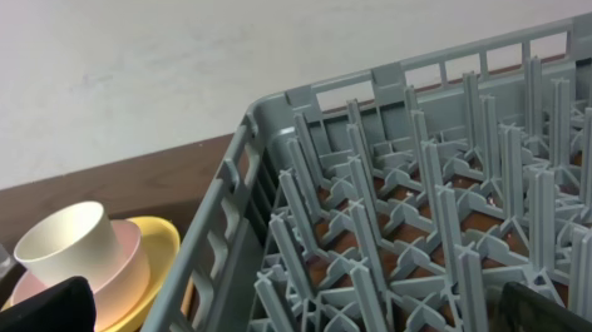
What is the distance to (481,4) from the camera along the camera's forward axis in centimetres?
50.2

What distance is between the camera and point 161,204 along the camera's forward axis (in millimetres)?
520

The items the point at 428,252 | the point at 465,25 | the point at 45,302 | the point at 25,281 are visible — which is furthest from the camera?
the point at 465,25

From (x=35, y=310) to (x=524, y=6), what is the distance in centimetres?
57.8

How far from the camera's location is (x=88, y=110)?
646 millimetres

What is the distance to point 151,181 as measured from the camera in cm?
58.8

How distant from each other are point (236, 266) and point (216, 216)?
1.71 inches

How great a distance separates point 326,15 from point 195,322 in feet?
1.37

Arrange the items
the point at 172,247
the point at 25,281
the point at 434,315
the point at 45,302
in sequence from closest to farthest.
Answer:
the point at 45,302 → the point at 434,315 → the point at 25,281 → the point at 172,247

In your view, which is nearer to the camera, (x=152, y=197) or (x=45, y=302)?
(x=45, y=302)

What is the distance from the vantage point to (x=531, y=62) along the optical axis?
360 millimetres

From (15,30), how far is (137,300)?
1.577 ft

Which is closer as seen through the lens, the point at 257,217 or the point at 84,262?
the point at 84,262

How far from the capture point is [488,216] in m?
0.33

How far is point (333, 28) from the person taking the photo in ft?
1.77

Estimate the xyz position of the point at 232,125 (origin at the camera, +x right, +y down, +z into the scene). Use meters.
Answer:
(-0.098, -0.062, 0.629)

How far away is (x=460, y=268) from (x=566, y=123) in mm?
198

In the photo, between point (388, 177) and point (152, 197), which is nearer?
point (388, 177)

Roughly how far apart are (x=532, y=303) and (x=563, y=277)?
0.713ft

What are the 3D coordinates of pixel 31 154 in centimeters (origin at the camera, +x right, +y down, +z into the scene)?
(-46.6, -2.0, 70.6)

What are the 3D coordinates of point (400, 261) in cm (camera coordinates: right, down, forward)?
(7.9, 7.2, 30.6)

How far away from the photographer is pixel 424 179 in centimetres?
36.8

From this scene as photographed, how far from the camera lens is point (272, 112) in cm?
45.3
